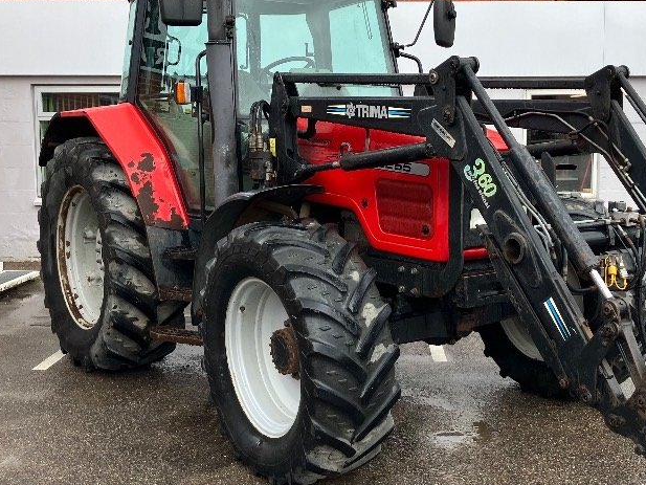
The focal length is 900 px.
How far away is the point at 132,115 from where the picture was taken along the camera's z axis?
5498 mm

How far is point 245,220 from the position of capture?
4468 millimetres

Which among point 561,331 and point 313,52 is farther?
point 313,52

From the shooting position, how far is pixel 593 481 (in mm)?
3857

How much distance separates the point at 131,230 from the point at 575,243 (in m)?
2.92

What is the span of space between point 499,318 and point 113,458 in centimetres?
192

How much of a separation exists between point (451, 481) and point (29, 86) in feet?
26.9

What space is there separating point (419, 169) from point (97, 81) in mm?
7394

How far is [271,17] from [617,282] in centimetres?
235

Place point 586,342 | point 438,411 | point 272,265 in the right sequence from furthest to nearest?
1. point 438,411
2. point 272,265
3. point 586,342

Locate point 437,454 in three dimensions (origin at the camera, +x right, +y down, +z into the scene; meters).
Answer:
(0.54, 1.00, 4.23)

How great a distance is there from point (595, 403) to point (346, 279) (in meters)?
1.11

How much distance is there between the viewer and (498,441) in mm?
4375

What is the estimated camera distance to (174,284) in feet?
16.9

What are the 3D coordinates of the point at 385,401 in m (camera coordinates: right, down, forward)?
(0.25, 0.64, 3.61)

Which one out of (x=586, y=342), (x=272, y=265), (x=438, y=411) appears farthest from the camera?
(x=438, y=411)

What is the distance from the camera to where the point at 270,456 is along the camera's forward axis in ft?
12.7

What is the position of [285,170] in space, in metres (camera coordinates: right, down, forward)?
(-0.18, -0.34, 4.32)

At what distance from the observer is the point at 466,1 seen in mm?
10091

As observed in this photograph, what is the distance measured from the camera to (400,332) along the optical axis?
13.9ft

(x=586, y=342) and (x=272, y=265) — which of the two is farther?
(x=272, y=265)

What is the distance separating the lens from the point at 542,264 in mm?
3229

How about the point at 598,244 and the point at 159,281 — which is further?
the point at 159,281
